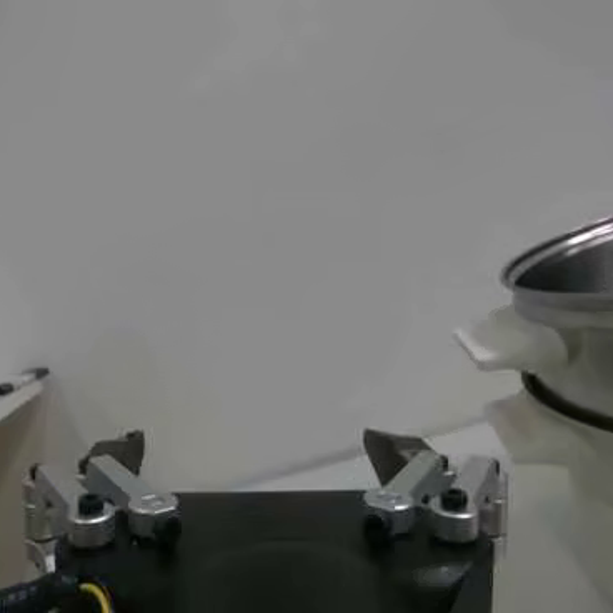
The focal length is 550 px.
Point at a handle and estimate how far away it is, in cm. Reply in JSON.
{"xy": [508, 343], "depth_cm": 31.2}
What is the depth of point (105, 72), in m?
0.650
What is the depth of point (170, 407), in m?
0.706
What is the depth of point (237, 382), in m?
0.689
